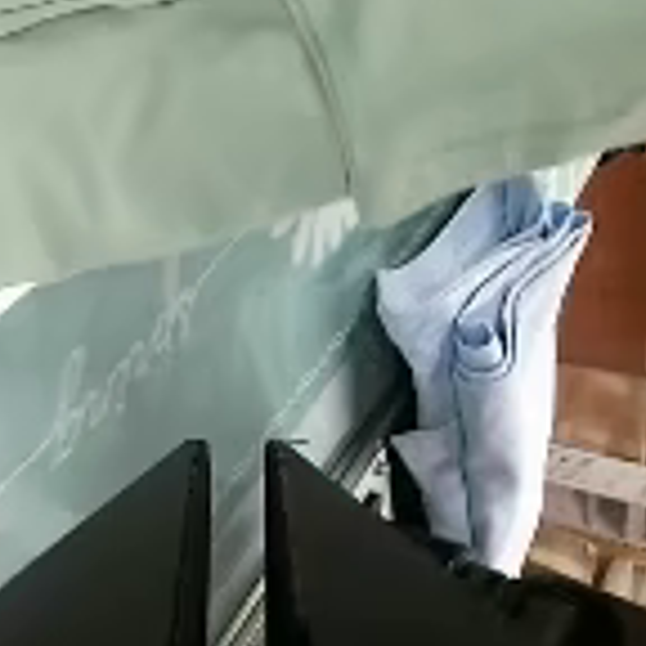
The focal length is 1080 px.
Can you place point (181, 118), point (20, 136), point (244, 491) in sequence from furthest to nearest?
point (244, 491) > point (181, 118) > point (20, 136)

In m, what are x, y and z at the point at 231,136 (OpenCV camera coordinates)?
(-0.039, -0.080, 0.460)

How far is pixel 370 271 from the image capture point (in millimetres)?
618

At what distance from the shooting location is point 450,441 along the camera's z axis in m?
0.643

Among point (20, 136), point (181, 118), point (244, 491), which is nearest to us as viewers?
point (20, 136)

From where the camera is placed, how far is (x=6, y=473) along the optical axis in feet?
1.221

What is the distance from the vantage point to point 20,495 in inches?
14.98

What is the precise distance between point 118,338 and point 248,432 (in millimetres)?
124

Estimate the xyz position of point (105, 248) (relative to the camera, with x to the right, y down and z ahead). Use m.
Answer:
(-0.081, -0.028, 0.400)

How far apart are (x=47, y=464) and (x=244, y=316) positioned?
138 millimetres

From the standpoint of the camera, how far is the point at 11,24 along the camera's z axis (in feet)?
1.106

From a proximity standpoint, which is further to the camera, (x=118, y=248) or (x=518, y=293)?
(x=518, y=293)

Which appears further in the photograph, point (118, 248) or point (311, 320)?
point (311, 320)

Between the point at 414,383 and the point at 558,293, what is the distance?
117 mm

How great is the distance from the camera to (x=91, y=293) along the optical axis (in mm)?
397

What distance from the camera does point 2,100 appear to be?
0.338 meters

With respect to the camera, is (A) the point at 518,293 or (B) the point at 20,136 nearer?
(B) the point at 20,136

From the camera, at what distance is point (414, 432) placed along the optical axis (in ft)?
2.158

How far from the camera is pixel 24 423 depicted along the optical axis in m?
0.376

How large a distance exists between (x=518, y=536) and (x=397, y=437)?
94 mm

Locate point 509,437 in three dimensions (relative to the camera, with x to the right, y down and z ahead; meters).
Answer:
(0.107, 0.066, 0.631)

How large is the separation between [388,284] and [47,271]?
26.8 centimetres
